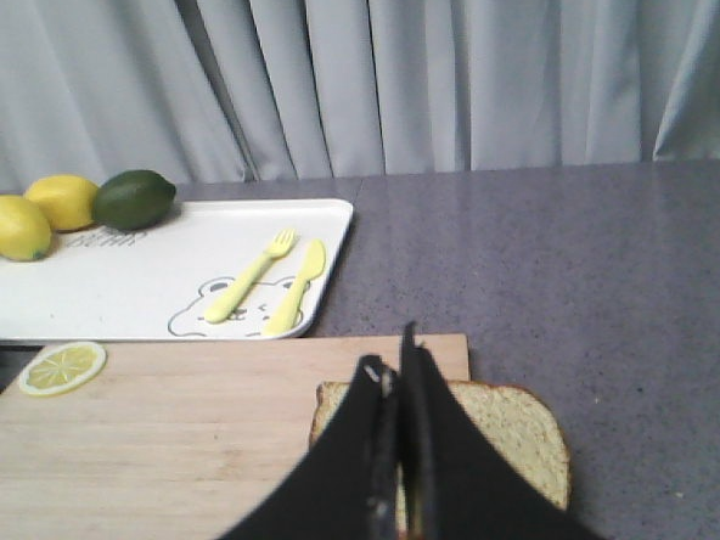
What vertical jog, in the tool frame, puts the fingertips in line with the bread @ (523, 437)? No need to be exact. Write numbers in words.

Down fifteen centimetres

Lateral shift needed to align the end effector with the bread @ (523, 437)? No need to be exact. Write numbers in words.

Right seven centimetres

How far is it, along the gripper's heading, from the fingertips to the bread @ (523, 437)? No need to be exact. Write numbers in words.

Seventeen centimetres

